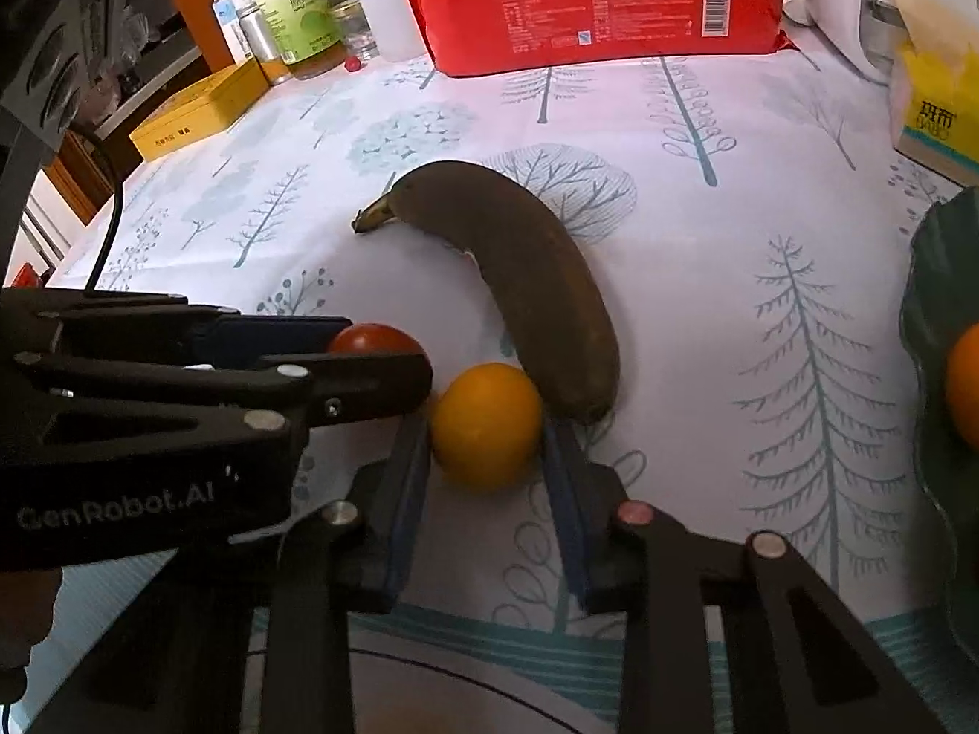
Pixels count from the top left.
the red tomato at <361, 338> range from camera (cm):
14.0
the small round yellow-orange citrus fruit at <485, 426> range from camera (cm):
11.0
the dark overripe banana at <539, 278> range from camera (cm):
13.8
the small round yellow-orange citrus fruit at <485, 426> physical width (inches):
1.1
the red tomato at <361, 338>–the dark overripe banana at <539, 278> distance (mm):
59
